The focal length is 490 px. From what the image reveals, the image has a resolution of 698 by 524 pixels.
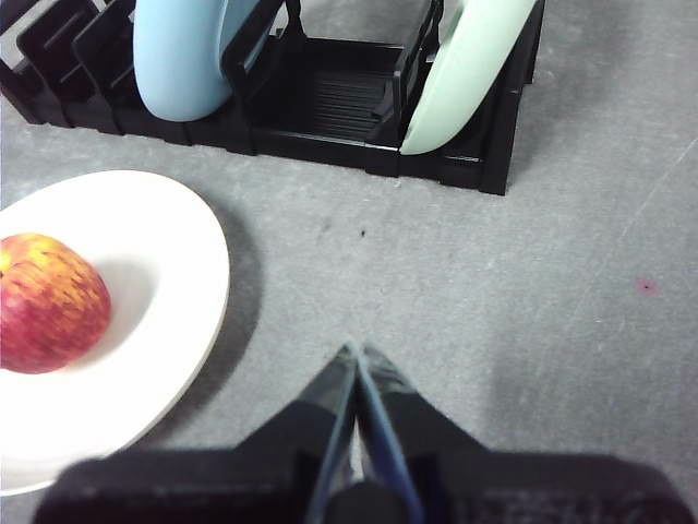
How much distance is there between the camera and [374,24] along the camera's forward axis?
0.42 m

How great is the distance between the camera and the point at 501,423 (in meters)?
0.23

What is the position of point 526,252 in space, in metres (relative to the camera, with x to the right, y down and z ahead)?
(0.096, -0.005, 0.282)

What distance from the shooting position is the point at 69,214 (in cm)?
33.3

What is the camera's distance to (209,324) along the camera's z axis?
0.859ft

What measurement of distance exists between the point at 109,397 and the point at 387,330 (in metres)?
0.15

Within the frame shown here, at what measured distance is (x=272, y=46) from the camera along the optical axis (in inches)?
14.93

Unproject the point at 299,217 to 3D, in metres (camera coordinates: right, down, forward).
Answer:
(-0.038, -0.028, 0.321)

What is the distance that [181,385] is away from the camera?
0.24 meters

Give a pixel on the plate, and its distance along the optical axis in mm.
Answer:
(164, 284), 301 mm

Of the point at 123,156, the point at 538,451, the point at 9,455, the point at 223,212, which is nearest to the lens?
the point at 538,451

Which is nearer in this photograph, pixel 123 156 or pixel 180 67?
pixel 180 67

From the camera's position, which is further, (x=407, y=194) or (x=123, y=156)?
(x=123, y=156)

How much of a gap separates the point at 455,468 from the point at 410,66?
27.3 centimetres

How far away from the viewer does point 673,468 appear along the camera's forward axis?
0.21m

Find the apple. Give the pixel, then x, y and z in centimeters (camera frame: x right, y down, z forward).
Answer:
(49, 302), at (-15.4, 2.1, 24.8)

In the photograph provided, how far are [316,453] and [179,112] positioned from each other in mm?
286

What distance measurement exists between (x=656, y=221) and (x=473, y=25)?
167 mm

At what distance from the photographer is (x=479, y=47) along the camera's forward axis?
20.0 centimetres
